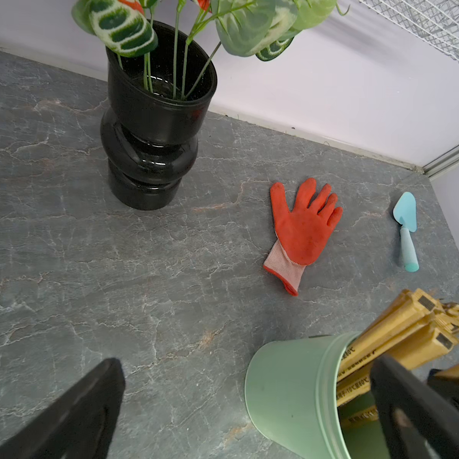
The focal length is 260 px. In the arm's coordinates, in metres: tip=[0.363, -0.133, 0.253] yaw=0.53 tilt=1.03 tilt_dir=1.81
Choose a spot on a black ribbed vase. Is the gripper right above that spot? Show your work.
Black ribbed vase: at (151, 125)
Spot straight below the gripper: (149, 373)
Gap right in the picture: about -0.049 m
Gap up in the picture: about 0.178 m
Picture right, in the arm's axes = (cos(yaw), sin(yaw)) = (cos(0.53), sin(0.53)) = (0.863, 0.506)
Picture up, in the arm's axes = (-sin(yaw), cos(yaw)) = (-0.506, 0.863)
Move = gap right * picture right + gap up * picture up = -0.049 * (0.863, 0.506) + 0.178 * (-0.506, 0.863) = (-0.132, 0.129) m
Target = tip + move = (0.363, -0.133) + (-0.132, 0.129) = (0.231, -0.004) m
Length of the move = sqrt((-0.132)^2 + 0.129^2) = 0.185 m
Lined up (within 0.02 m)? 0.185 >= 0.02, so no
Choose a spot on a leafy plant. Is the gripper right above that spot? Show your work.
Leafy plant: at (257, 26)
Spot straight below the gripper: (149, 373)
Gap right in the picture: about 0.004 m
Gap up in the picture: about 0.192 m
Picture right, in the arm's axes = (cos(yaw), sin(yaw)) = (cos(0.53), sin(0.53)) = (0.863, 0.506)
Picture up, in the arm's axes = (-sin(yaw), cos(yaw)) = (-0.506, 0.863)
Move = gap right * picture right + gap up * picture up = 0.004 * (0.863, 0.506) + 0.192 * (-0.506, 0.863) = (-0.094, 0.168) m
Target = tip + move = (0.363, -0.133) + (-0.094, 0.168) = (0.269, 0.035) m
Length of the move = sqrt((-0.094)^2 + 0.168^2) = 0.193 m
Lined up (within 0.02 m)? 0.193 >= 0.02, so no
